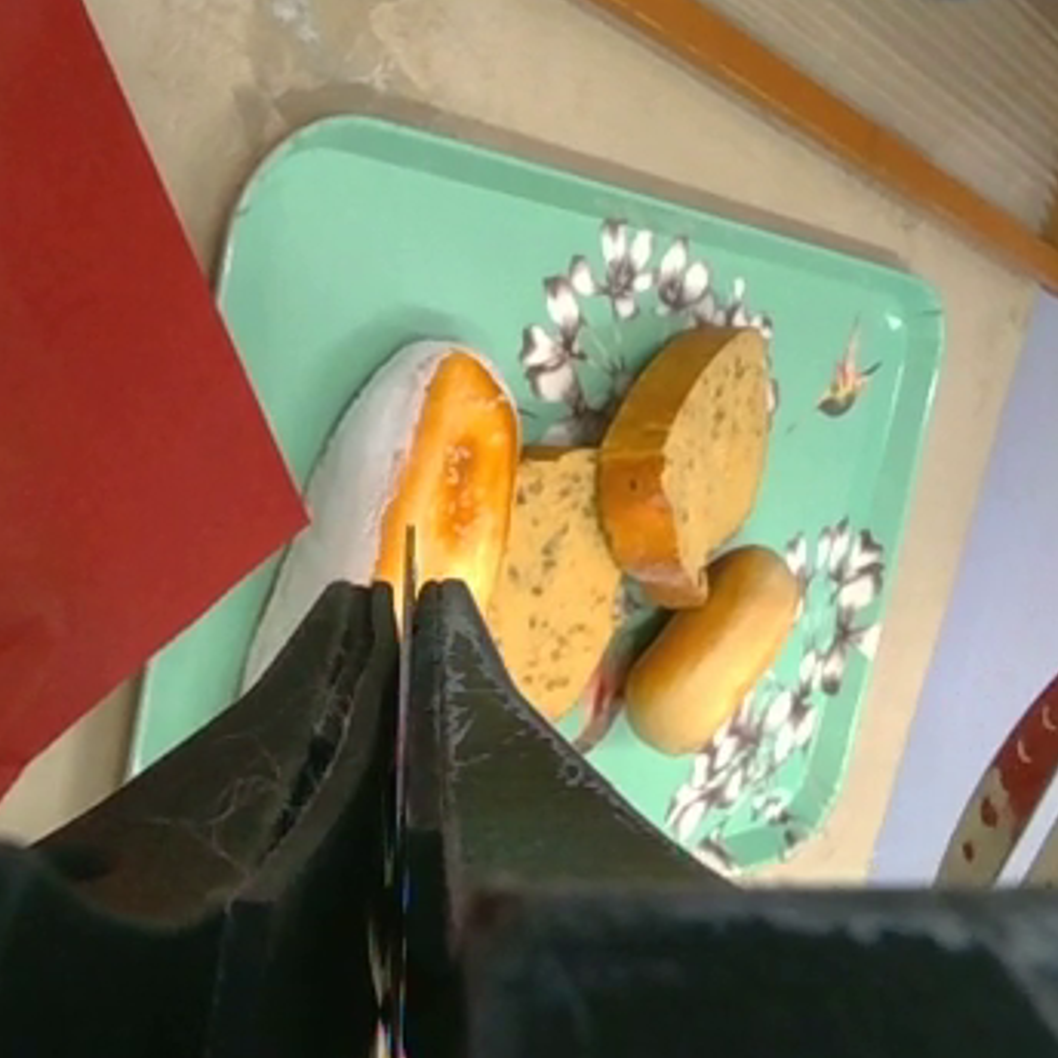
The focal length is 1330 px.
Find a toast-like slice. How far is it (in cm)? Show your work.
Position in the image: (687, 441)
Endpoints: (685, 333), (685, 607)
Size in the image = 607 − 333 = 274 px
True size ≈ 10.8 cm
Distance = focal length × true size ÷ size in the image = 1330 × 10.8 ÷ 274 = 52.4 cm
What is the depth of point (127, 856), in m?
0.073
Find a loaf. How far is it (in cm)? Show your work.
Position in the image: (696, 678)
Endpoints: (642, 741), (785, 563)
Size in the image = √((785 − 642)² + (741 − 563)²) = 228 px
True size ≈ 9.4 cm
Distance = focal length × true size ÷ size in the image = 1330 × 9.4 ÷ 228 = 54.8 cm
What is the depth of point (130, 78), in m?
0.366
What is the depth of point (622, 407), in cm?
50.7
